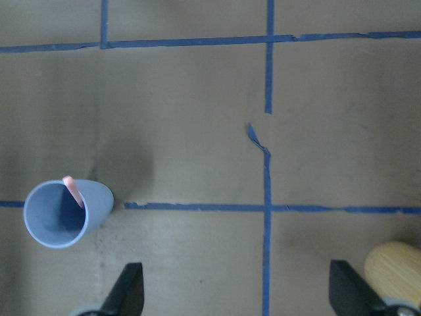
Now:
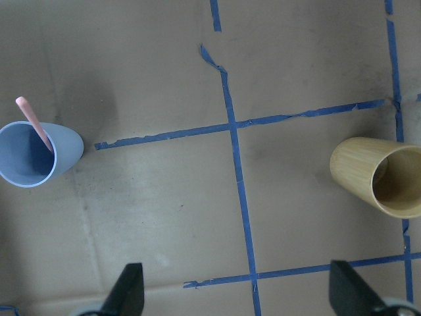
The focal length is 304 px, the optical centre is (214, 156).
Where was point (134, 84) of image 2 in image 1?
[175, 150]
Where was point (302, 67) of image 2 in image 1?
[349, 161]
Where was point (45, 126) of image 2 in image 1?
[81, 184]
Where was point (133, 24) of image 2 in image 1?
[185, 92]
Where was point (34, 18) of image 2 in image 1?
[91, 72]
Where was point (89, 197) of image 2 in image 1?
[108, 255]
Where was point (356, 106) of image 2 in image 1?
[401, 210]
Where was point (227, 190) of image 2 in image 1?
[252, 274]
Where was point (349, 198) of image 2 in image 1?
hidden
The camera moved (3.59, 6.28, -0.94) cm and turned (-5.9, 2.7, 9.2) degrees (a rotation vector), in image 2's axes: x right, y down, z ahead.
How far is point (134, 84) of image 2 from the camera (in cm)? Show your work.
Same point in image 1: (175, 150)
Lens distortion: small
Corrected for the turn = (175, 150) rotated by (5.9, -2.7, -9.2) degrees = (157, 126)
Shift in y = 126 - 84 = 42 px
Pixels from centre = 126 - 156 = -30 px
Depth = (focal length * move down - pixels from centre * move ahead) / shift = (304 * 6.28 - (-30) * (-0.94)) / 42 = (1909.12 - 28.2) / 42 = 1880.92 / 42 = 44.8 cm
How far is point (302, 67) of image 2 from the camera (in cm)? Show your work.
Same point in image 1: (349, 161)
Lens distortion: small
Corrected for the turn = (349, 161) rotated by (5.9, -2.7, -9.2) degrees = (330, 110)
Shift in y = 110 - 67 = 43 px
Pixels from centre = 110 - 156 = -46 px
Depth = (focal length * move down - pixels from centre * move ahead) / shift = (304 * 6.28 - (-46) * (-0.94)) / 43 = (1909.12 - 43.24) / 43 = 1865.88 / 43 = 43.4 cm
